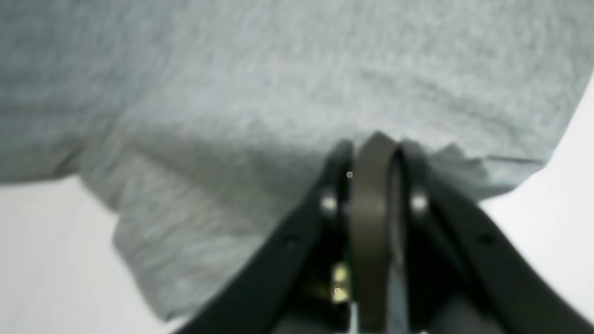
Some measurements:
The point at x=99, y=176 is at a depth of 0.230 meters.
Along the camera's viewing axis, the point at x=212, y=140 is 0.215 meters out.
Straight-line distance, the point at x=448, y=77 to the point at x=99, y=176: 0.172 meters.
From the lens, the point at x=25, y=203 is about 0.255 meters away.
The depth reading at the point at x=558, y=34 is 0.218 meters.
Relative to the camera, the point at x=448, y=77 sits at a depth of 0.217 meters.
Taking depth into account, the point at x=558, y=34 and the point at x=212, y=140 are 0.181 meters apart.
